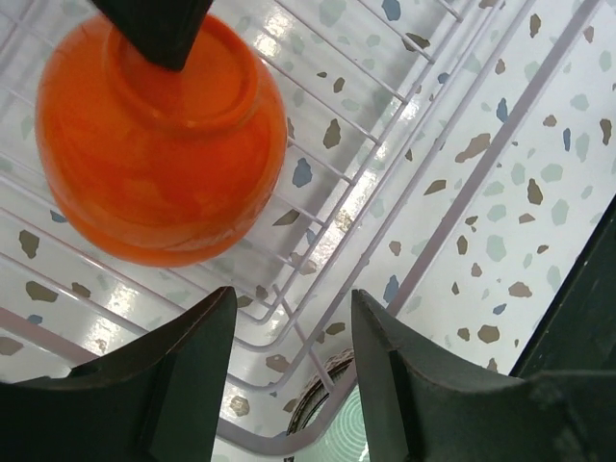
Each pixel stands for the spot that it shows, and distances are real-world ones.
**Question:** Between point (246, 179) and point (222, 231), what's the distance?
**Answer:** 25 mm

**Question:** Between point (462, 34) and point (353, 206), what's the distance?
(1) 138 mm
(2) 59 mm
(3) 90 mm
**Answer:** (1)

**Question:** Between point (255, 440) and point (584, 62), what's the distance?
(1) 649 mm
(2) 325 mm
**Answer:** (2)

